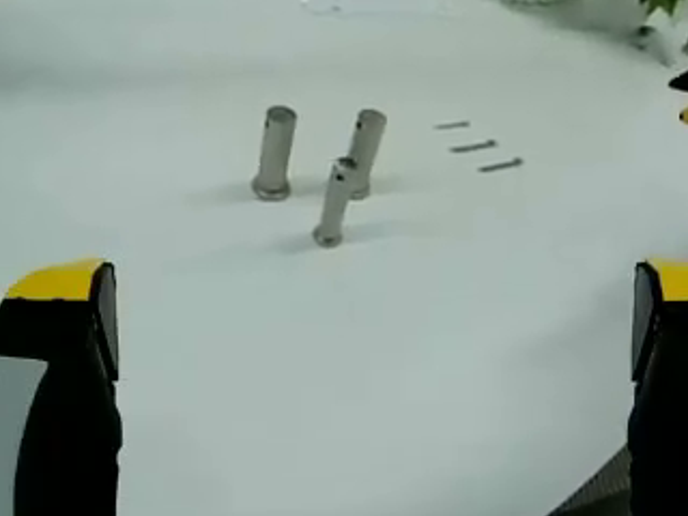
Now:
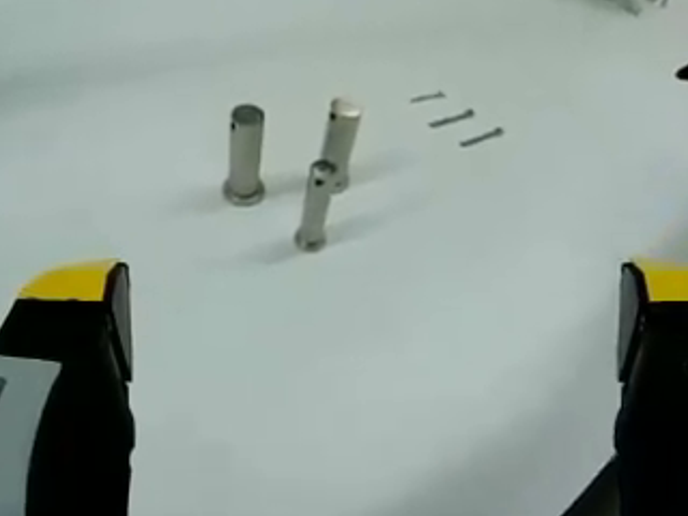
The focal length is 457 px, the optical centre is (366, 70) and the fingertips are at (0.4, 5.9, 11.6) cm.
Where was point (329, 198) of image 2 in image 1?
[348, 201]
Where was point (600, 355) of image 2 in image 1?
[609, 369]
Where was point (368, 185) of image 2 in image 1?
[388, 197]
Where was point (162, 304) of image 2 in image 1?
[175, 286]
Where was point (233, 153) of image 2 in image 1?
[264, 150]
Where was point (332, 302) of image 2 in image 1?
[342, 293]
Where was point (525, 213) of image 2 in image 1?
[537, 236]
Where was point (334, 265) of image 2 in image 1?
[351, 264]
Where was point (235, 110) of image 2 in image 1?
[270, 110]
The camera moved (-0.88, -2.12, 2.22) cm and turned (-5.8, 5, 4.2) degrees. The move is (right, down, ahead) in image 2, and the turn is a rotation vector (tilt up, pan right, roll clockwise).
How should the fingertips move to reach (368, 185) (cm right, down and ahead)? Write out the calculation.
Same point in image 1: (388, 197)
Lens distortion: small
Corrected for the turn = (388, 197) rotated by (5.8, -5, -4.2) degrees = (355, 148)
Shift in y = 148 - 185 = -37 px
Pixels from centre = 148 - 70 = 78 px
Depth = (focal length * move down - pixels from centre * move ahead) / shift = (457 * (-2.12) - 78 * 2.22) / (-37) = (-968.84 - 173.16) / (-37) = -1142 / (-37) = 30.9 cm
Right of the camera: about 0.2 cm
Down from the camera: about 7.9 cm
From the fingertips = (right, down, depth) - fingertips = (0.2, 7.9, 30.9) - (0.4, 5.9, 11.6) = (-0.2, 2.0, 19.3) cm
Between the fingers? no
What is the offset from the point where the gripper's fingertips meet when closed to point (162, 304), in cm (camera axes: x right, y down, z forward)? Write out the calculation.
Same point in image 1: (175, 286)
Lens distortion: too large to triangulate
Estimated depth: about 19.7 cm
Right of the camera: about -10.6 cm
Down from the camera: about 12.1 cm
From the fingertips = (right, down, depth) - fingertips = (-10.6, 12.1, 19.7) - (0.4, 5.9, 11.6) = (-11.0, 6.2, 8.1) cm
Between the fingers? no
